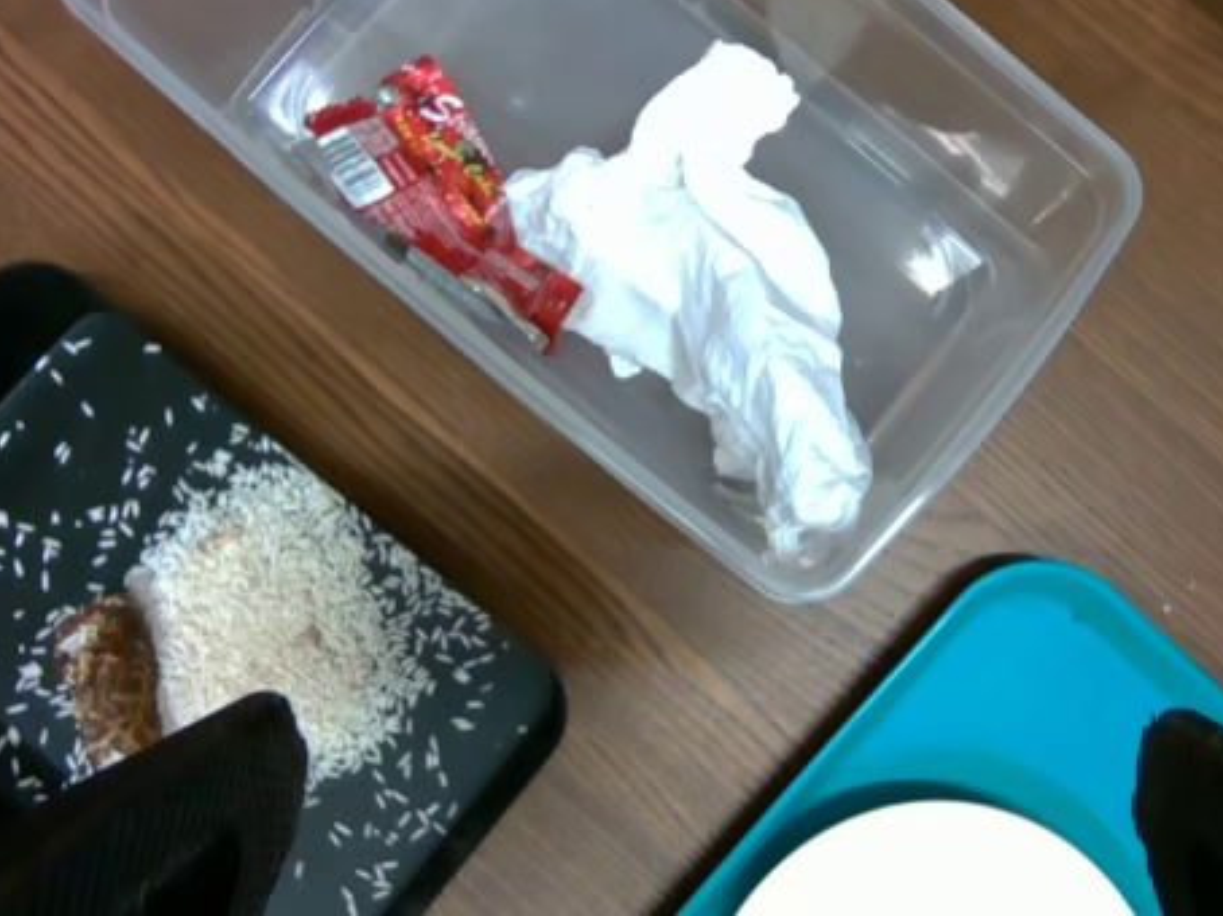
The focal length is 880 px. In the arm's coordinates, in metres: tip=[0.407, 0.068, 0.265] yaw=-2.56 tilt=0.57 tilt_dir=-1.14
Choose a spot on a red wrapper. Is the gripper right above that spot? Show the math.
Red wrapper: at (413, 173)
Where the gripper would land: (655, 586)
Error right in the image ≈ -0.100 m
Error up in the image ≈ 0.163 m
Image right, in the arm's axes = (cos(yaw), sin(yaw)) = (cos(-2.56), sin(-2.56)) = (-0.836, -0.549)
Image up, in the arm's axes = (-sin(yaw), cos(yaw)) = (0.549, -0.836)
Move = error right · image right + error up · image up = -0.100 · (-0.836, -0.549) + 0.163 · (0.549, -0.836) = (0.173, -0.081) m
Target = tip + move = (0.407, 0.068) + (0.173, -0.081) = (0.580, -0.013) m
Distance to move = √(0.173² + (-0.081)²) = 0.191 m
Lined up (within 0.02 m)? 0.191 ≥ 0.02, so no
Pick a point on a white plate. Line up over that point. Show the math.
White plate: at (922, 858)
Where the gripper would land: (655, 586)
Error right in the image ≈ 0.112 m
Error up in the image ≈ -0.111 m
Image right, in the arm's axes = (cos(yaw), sin(yaw)) = (cos(-2.56), sin(-2.56)) = (-0.836, -0.549)
Image up, in the arm's axes = (-sin(yaw), cos(yaw)) = (0.549, -0.836)
Move = error right · image right + error up · image up = 0.112 · (-0.836, -0.549) + (-0.111) · (0.549, -0.836) = (-0.155, 0.031) m
Target = tip + move = (0.407, 0.068) + (-0.155, 0.031) = (0.252, 0.099) m
Distance to move = √((-0.155)² + 0.031²) = 0.158 m
Lined up before the move (within 0.02 m)? 0.158 ≥ 0.02, so no
